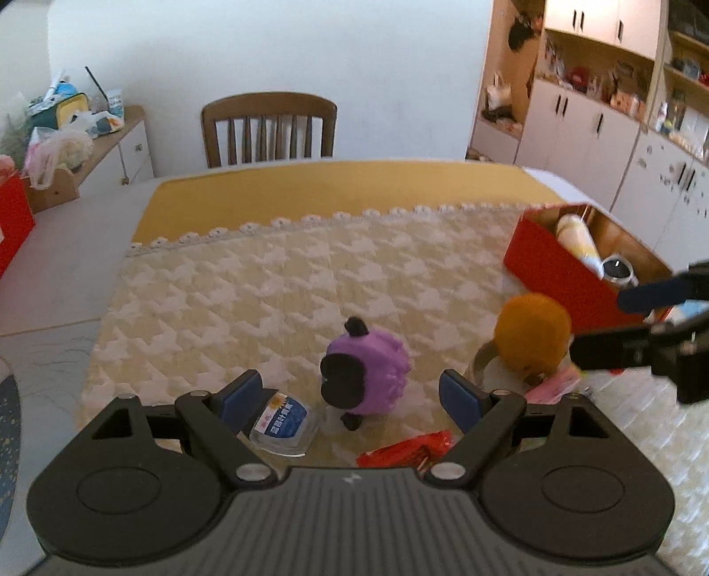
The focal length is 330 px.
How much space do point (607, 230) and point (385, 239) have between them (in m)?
0.312

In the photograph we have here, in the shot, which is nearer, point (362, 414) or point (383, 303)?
point (362, 414)

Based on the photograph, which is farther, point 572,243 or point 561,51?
point 561,51

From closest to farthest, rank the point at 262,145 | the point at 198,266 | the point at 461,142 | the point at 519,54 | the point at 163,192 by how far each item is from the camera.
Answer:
the point at 198,266 < the point at 163,192 < the point at 262,145 < the point at 461,142 < the point at 519,54

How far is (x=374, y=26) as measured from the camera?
2.822 feet

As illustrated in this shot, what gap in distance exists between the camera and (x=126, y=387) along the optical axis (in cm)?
19.4

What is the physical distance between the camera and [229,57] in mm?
803

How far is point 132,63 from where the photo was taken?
2.229 ft

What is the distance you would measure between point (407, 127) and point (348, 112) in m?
0.259

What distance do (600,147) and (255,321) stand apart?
239.0cm

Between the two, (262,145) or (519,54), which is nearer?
(262,145)

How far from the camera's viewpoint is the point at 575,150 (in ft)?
5.836

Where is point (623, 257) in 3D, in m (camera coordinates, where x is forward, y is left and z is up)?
(0.330, -0.363, 0.051)

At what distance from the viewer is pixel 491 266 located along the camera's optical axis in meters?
0.329

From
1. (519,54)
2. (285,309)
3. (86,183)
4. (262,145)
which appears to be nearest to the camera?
(285,309)

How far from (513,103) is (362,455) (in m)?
3.355

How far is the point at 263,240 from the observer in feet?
1.084

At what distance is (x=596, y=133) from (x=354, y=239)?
227.9cm

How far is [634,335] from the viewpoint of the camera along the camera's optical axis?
0.094 meters

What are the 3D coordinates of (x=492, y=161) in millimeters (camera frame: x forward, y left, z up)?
(2661, -1282, 1215)

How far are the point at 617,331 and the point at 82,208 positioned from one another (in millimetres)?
625

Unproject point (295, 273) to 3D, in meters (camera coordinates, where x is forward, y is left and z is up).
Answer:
(0.297, 0.051, 0.019)

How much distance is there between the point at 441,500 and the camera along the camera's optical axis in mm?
48
